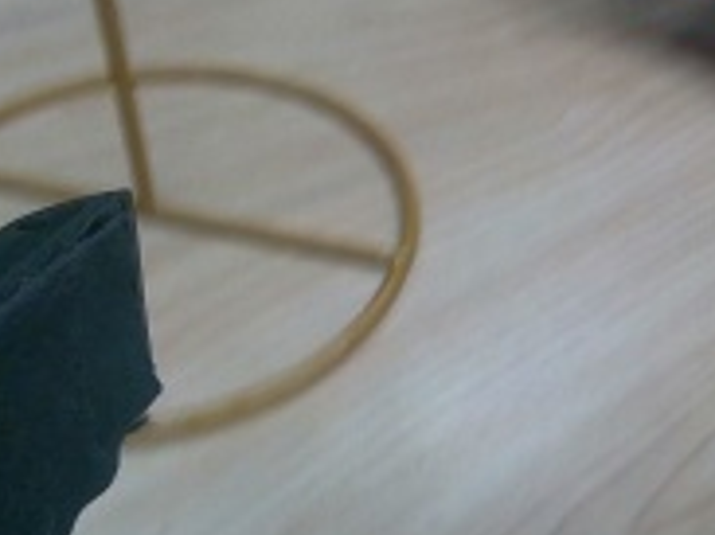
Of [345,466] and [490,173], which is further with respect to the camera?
[490,173]

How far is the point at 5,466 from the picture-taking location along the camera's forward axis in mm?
72

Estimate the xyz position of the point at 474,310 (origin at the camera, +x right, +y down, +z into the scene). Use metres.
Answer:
(0.034, 0.012, 0.239)

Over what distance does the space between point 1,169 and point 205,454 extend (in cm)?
13.0

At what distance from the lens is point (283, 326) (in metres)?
0.234

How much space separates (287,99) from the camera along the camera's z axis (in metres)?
0.310

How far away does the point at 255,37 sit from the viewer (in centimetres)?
34.1

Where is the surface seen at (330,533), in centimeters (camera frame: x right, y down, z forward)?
(-0.5, 5.8, 19.4)

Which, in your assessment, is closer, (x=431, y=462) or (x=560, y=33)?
(x=431, y=462)

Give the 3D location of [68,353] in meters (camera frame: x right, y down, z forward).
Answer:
(-0.025, 0.007, 0.080)

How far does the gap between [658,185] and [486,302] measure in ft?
0.275

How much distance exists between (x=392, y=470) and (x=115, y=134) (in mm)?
158

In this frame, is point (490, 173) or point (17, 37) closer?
point (490, 173)

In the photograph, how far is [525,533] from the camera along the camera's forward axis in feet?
0.631

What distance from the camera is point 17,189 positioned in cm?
27.4

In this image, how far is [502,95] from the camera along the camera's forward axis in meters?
0.314

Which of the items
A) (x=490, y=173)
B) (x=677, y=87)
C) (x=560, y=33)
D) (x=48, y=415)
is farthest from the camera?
(x=560, y=33)

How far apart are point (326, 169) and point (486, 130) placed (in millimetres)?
61

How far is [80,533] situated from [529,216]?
153 mm

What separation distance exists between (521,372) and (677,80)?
0.166 m

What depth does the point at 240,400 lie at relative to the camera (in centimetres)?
21.7

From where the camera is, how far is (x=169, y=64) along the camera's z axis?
326 millimetres

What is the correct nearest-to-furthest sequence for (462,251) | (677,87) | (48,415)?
(48,415) < (462,251) < (677,87)
